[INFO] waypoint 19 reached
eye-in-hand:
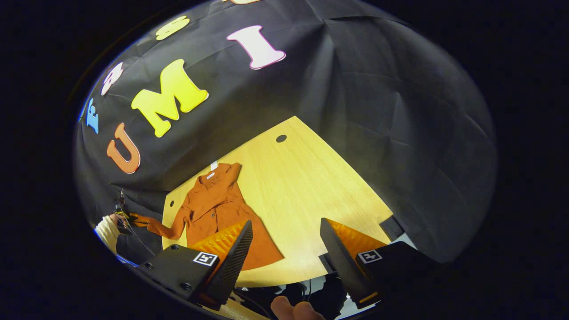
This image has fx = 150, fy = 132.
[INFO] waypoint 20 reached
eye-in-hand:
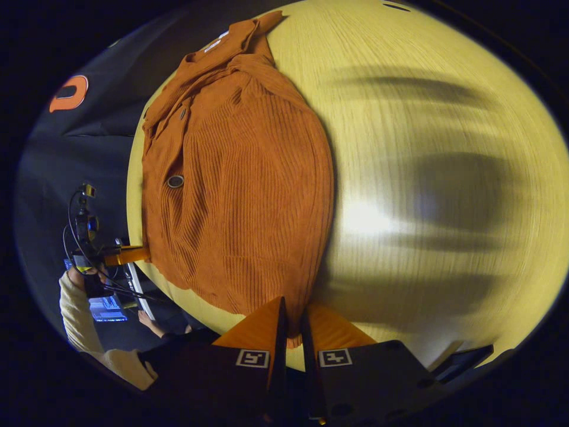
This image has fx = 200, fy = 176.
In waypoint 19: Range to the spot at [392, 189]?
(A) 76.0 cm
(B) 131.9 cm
A
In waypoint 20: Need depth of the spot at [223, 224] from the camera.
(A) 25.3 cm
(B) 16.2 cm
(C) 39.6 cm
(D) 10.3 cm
B
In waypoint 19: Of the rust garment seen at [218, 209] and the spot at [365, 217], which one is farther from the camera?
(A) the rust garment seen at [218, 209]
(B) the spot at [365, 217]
A
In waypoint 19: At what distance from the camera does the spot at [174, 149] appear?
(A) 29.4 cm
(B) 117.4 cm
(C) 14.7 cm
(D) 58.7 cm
D
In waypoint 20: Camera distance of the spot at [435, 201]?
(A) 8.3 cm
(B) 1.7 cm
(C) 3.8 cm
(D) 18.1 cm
A
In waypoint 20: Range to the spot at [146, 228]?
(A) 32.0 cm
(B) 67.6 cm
A
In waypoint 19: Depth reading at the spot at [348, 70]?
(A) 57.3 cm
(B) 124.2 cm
A
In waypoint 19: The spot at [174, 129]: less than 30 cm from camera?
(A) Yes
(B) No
B
